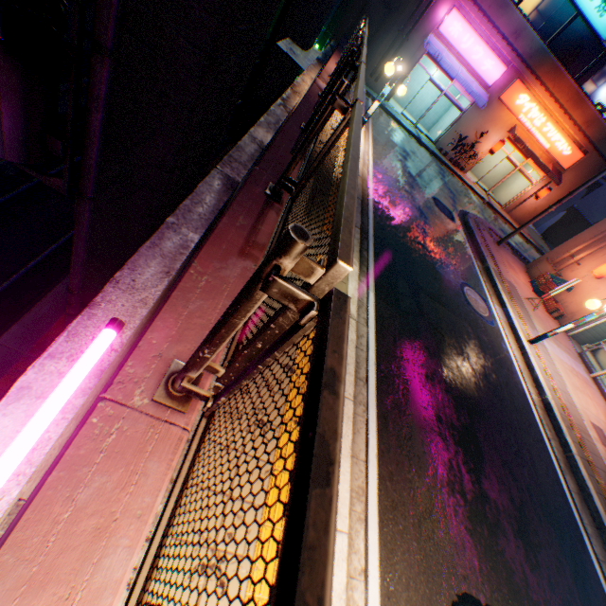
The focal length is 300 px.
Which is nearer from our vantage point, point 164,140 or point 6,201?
point 164,140

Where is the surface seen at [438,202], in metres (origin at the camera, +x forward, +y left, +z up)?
(13.49, -6.05, 4.49)

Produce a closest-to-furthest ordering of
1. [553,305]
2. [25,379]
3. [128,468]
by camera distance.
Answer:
[128,468] → [25,379] → [553,305]

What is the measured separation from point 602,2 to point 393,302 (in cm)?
2146

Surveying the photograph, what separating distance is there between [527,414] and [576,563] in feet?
8.96

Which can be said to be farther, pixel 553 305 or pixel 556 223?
pixel 556 223

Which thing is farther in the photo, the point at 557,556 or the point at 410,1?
the point at 410,1

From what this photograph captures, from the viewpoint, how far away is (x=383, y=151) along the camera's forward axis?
12.7 m

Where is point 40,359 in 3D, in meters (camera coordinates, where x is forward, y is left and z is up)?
(2.10, 1.82, -0.39)

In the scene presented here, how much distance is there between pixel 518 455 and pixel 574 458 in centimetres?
206

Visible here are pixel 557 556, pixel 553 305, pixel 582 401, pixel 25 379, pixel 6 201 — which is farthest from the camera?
pixel 553 305

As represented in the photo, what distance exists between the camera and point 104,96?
10.3 ft

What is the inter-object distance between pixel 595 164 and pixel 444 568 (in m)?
26.8

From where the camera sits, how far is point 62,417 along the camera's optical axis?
6.56 ft

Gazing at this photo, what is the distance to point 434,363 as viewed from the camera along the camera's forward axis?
5.88m

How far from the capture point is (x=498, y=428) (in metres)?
5.91

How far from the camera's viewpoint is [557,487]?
235 inches

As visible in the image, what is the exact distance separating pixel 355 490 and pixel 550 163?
25.9 meters

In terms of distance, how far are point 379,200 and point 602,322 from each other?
10.5 metres

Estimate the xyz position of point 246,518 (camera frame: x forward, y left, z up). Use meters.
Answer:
(2.49, 0.46, -1.77)

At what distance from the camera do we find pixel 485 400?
622cm

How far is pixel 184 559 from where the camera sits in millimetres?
2141

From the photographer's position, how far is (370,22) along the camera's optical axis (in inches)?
702
